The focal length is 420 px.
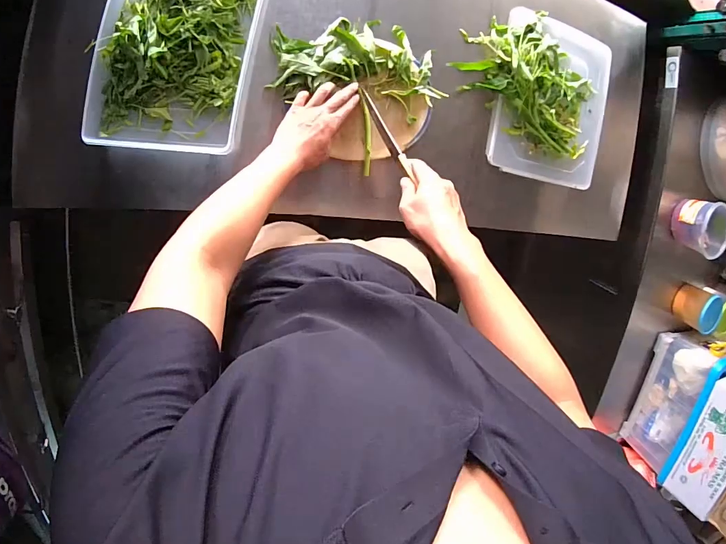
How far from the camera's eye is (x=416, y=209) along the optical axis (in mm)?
540

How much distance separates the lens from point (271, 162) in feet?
1.742

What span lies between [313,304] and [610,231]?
2.855 feet

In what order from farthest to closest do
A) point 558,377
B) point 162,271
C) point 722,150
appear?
point 722,150 > point 558,377 > point 162,271

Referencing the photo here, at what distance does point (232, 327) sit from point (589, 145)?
809mm

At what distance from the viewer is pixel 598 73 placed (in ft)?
2.480

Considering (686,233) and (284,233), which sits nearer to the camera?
(284,233)

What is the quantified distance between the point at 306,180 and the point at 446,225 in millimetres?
339

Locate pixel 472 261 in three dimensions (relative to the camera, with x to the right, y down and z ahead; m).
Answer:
(0.130, -0.013, 0.492)

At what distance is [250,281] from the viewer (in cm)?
53.0

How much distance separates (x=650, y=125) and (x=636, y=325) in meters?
0.552

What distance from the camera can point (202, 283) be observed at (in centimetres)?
36.5

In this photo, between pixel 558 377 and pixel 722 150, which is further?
pixel 722 150

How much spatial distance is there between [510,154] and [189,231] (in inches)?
24.86

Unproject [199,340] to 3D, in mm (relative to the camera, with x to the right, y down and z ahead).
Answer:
(-126, 52, 305)

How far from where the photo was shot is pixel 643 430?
1.029 meters

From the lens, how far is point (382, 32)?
66.2cm

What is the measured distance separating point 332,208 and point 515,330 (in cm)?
43.1

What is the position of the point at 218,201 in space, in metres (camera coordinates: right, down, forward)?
(-0.162, -0.077, 0.447)

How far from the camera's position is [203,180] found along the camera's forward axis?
2.272 feet

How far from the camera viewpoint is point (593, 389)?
3.660 feet

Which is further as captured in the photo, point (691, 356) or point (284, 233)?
point (691, 356)

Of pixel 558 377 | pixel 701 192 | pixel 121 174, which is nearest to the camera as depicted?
pixel 558 377
